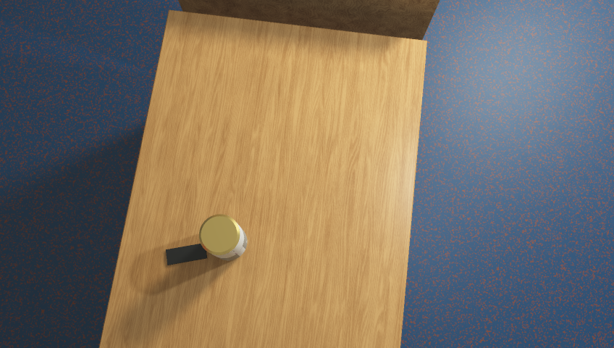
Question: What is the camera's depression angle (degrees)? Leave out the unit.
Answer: 77

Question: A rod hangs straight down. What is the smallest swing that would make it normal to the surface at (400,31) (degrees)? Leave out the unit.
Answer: 90

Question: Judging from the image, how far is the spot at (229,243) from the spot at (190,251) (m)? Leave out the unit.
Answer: 0.15

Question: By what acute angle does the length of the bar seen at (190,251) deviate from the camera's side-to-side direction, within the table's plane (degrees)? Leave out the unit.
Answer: 10

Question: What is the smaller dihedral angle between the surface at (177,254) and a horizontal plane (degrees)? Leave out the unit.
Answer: 0

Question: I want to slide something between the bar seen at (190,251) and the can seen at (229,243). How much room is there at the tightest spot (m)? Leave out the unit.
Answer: 0.01

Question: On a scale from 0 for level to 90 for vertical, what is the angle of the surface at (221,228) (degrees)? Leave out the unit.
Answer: 0

